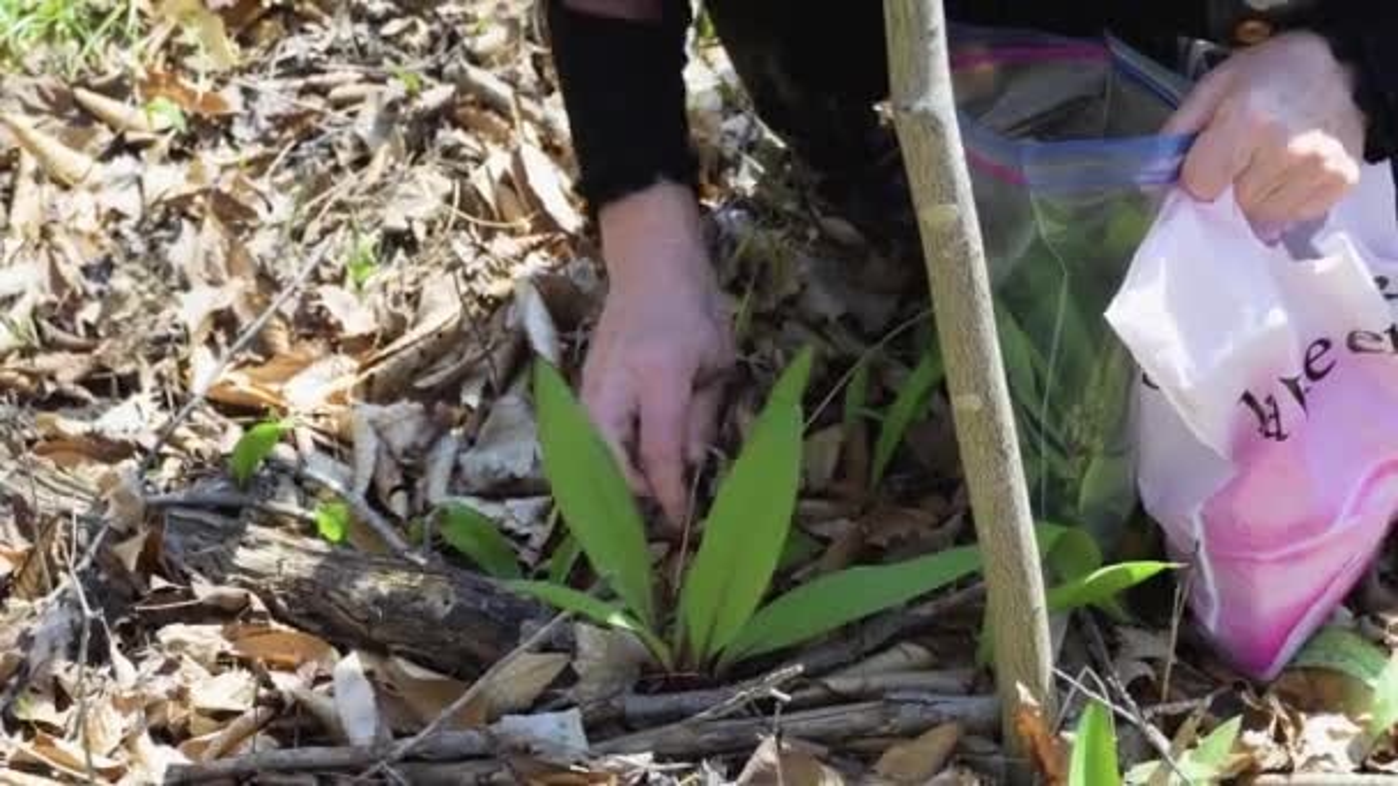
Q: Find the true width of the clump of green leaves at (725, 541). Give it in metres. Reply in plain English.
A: Looks like 0.24 m.
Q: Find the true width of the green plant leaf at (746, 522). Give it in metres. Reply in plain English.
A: Looks like 0.04 m.
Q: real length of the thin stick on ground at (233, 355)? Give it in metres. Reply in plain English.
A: My estimate is 0.20 m.
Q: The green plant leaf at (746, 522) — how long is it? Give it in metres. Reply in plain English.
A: I'd say 0.18 m.
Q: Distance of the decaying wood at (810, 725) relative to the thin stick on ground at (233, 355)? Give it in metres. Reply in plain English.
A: Looks like 0.52 m.
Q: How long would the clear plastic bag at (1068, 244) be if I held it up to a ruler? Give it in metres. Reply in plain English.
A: Estimated 0.28 m.
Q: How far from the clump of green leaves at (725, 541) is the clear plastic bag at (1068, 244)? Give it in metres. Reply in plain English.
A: About 0.25 m apart.
